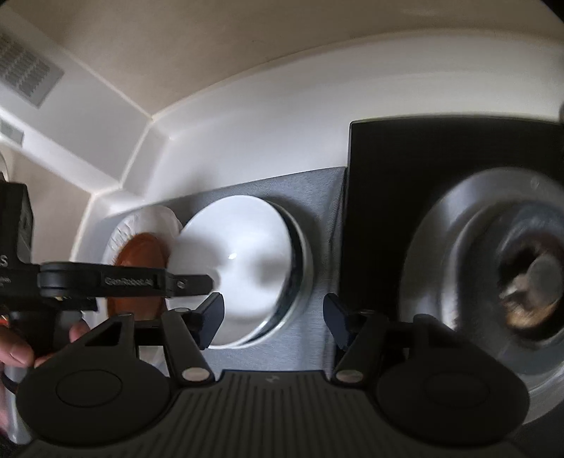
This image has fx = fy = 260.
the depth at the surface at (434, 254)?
roughly 0.160 m
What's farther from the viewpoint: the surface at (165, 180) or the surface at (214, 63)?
the surface at (165, 180)
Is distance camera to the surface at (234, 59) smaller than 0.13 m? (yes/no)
no
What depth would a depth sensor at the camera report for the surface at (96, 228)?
roughly 0.472 m
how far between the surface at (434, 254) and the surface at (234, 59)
roughly 0.320 m
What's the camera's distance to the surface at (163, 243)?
roughly 0.289 m
